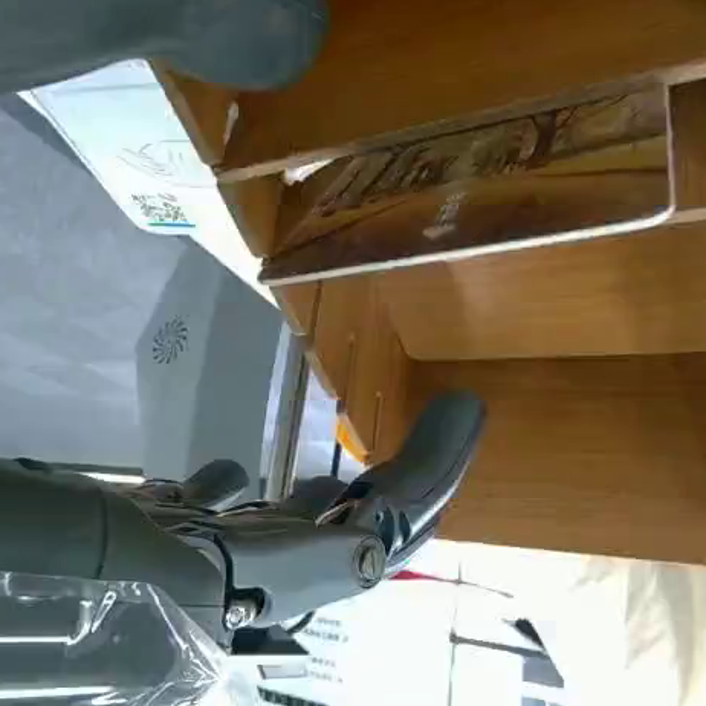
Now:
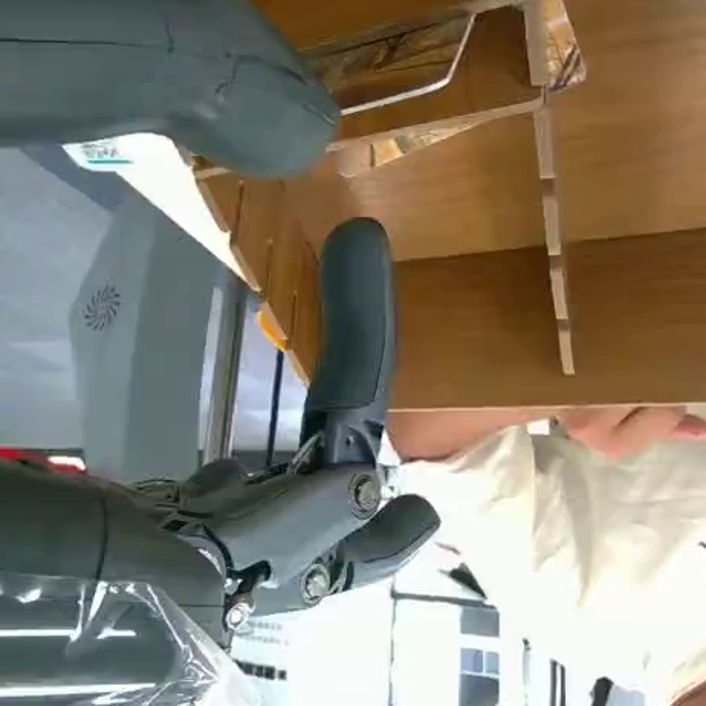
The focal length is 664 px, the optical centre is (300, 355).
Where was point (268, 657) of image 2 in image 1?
[321, 695]
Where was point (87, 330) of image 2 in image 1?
[154, 363]
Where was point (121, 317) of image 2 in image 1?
[187, 351]
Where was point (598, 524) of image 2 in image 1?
[700, 618]
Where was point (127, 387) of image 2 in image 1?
[189, 423]
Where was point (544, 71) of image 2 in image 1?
out of view
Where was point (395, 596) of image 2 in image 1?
[454, 640]
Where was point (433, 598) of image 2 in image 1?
[494, 645]
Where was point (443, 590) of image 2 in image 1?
[505, 639]
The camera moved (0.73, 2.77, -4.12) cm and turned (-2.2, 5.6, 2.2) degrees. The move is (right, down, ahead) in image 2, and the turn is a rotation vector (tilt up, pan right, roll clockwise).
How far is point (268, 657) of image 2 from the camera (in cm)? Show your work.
Match in image 1: (321, 695)
Lens distortion: small
With the camera's turn undone = (321, 695) rotated by (2.2, -5.6, -2.2) degrees = (269, 664)
Parallax in y = 664 - 657 = 7 px, too small to triangulate
Depth by eye ≈ 479.5 cm
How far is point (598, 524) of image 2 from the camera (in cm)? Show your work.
Match in image 1: (700, 618)
Lens distortion: small
With the camera's turn undone = (700, 618) rotated by (2.2, -5.6, -2.2) degrees = (620, 563)
Parallax in y = 563 - 524 = 39 px
Pixels from centre = 563 - 355 = 208 px
Depth = (focal length * move down - pixels from centre * move ahead) / parallax = (664 * 2.77 - 208 * (-4.12)) / 39 = (1839.28 - (-856.96)) / 39 = 2696.24 / 39 = 69.1 cm
